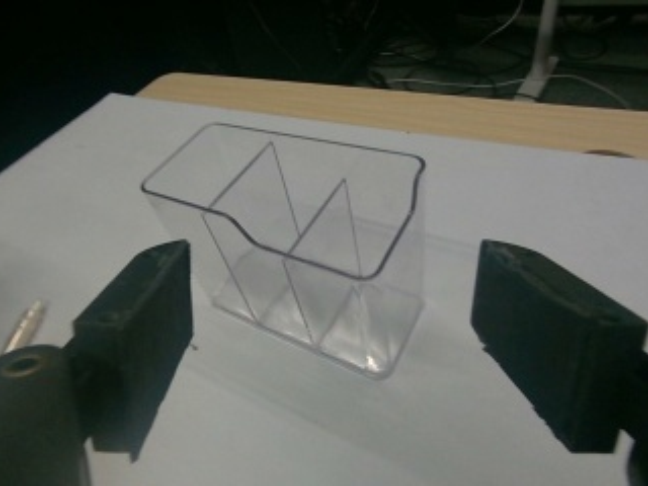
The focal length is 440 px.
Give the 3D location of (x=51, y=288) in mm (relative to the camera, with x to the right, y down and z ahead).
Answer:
(-213, 36, 328)

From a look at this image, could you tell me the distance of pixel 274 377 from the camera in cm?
24.6

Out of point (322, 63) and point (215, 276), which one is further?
point (322, 63)

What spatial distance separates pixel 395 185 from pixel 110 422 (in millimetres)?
168

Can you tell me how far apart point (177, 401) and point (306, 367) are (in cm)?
7.7

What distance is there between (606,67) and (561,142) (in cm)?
144.0

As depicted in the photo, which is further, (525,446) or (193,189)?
(193,189)

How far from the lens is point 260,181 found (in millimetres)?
238

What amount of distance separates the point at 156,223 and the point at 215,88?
282 mm

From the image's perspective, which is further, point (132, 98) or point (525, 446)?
point (132, 98)

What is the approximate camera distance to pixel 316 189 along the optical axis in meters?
0.237

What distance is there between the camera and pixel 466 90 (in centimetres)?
154.5

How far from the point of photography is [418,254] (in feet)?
0.729

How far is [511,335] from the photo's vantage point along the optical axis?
86 mm

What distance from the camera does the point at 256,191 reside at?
0.240 metres

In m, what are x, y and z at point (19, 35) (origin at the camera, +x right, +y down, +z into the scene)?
(-0.491, -0.335, 0.670)

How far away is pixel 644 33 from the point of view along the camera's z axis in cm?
160.0
